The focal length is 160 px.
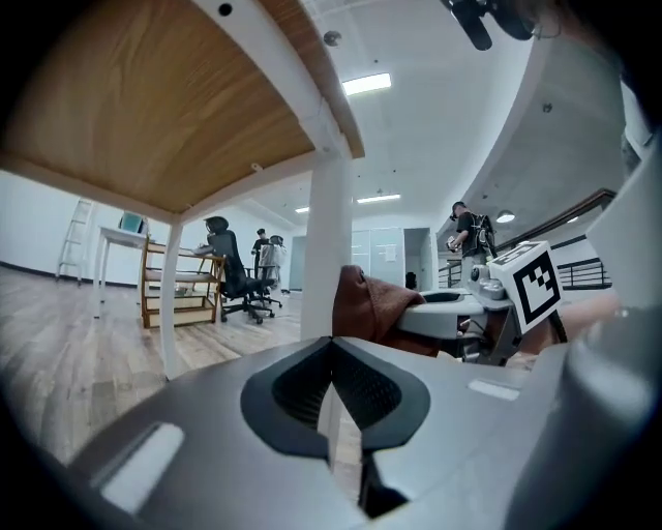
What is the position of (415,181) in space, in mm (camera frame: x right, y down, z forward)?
(2732, -2579, 4275)

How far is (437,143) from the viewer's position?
2752 millimetres

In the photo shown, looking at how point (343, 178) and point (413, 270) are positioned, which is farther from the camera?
point (413, 270)

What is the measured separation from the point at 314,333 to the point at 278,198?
19.915 ft

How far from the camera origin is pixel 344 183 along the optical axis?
20.9cm

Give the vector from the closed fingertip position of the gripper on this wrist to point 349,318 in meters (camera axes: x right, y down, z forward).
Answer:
(0.014, 0.009, 0.058)

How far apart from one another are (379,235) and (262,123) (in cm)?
533.8

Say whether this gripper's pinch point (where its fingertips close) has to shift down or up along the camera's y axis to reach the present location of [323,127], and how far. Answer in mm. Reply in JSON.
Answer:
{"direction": "up", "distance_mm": 219}

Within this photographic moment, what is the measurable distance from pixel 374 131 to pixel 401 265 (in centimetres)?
379.8

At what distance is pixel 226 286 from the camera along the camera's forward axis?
1.426m

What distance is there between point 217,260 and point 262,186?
4.273 feet

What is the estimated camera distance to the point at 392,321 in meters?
0.151

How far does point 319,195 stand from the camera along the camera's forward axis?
0.207m

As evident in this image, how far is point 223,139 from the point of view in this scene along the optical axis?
0.202m

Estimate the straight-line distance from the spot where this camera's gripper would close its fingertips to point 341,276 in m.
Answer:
0.085

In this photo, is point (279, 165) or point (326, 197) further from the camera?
point (279, 165)

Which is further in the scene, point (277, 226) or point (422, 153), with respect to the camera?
point (277, 226)

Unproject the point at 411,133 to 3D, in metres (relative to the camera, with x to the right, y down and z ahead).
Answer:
(1.844, -2.924, 2.678)

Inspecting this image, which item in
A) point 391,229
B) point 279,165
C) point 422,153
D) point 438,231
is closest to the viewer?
point 279,165

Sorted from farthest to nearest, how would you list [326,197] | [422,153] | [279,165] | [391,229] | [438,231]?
[391,229], [438,231], [422,153], [279,165], [326,197]

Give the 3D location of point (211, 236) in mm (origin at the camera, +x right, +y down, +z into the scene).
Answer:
(-1186, -265, 1352)

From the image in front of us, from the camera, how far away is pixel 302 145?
9.35 inches

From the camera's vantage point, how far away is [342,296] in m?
0.178

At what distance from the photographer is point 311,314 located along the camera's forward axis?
18.8 cm

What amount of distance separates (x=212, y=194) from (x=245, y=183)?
16.5cm

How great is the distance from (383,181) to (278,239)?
13.030ft

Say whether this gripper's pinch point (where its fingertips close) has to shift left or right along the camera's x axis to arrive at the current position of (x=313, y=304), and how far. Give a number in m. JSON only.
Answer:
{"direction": "left", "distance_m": 0.027}
